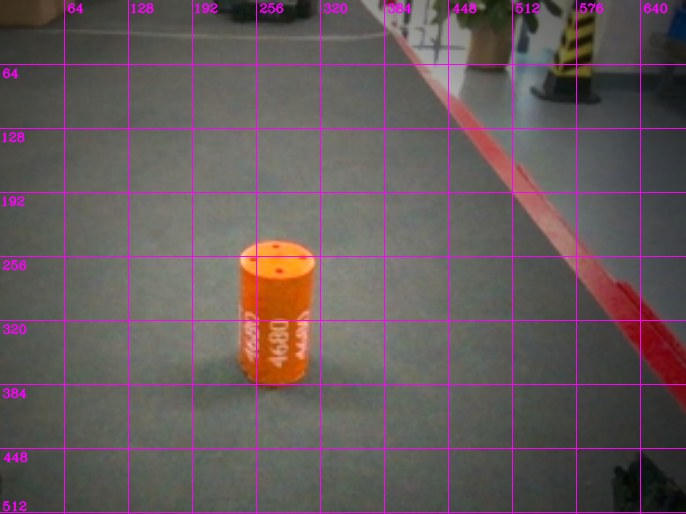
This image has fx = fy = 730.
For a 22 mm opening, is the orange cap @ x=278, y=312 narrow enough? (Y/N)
N
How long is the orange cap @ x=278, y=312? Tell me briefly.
It's 89 mm long.
